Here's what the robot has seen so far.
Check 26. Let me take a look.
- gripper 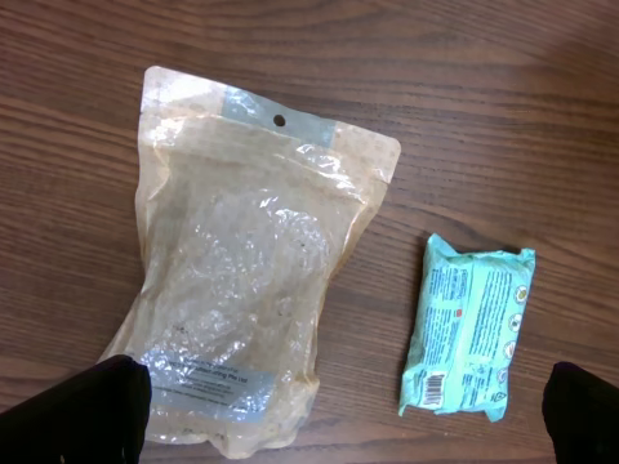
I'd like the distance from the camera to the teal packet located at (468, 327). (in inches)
About 10.7 inches.

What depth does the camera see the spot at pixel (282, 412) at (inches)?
Estimated at 10.4 inches.

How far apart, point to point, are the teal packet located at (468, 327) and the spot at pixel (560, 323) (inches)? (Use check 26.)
Close to 3.5 inches.

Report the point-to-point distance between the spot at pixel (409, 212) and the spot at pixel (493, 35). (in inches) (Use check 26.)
It's about 5.4 inches.

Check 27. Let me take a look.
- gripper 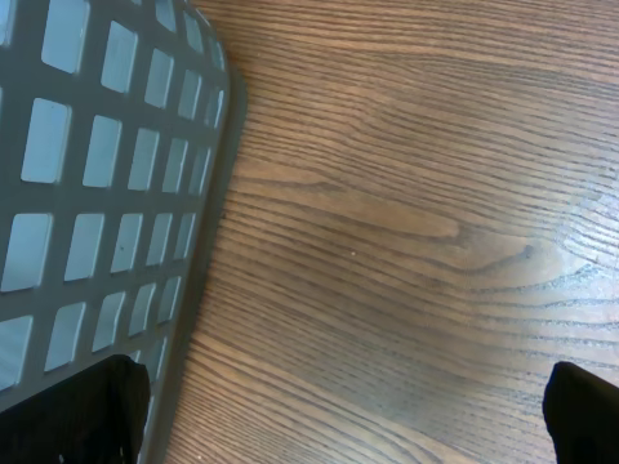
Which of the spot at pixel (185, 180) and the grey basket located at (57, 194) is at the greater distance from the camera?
Farther: the spot at pixel (185, 180)

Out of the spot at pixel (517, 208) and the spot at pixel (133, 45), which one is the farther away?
The spot at pixel (517, 208).

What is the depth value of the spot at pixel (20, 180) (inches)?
Roughly 5.2 inches from the viewpoint.

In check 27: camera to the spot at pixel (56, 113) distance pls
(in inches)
It's roughly 5.4 inches from the lens.

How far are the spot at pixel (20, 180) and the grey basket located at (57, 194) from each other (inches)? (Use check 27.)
0.5 inches or so.

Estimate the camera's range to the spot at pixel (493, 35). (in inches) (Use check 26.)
That's 11.2 inches.

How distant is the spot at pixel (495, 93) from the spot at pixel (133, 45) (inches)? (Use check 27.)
About 6.9 inches apart.

